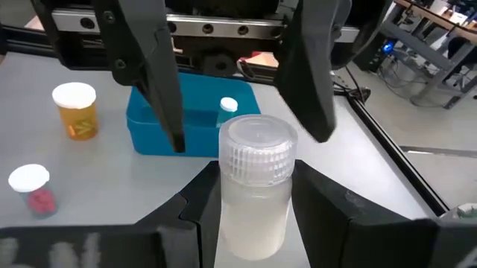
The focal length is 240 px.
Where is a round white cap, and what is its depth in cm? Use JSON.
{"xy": [257, 137], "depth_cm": 9.0}
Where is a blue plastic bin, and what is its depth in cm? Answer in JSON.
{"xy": [204, 89], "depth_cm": 40.2}
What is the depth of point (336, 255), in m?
0.068
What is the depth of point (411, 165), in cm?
45.0
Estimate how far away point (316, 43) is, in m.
0.111
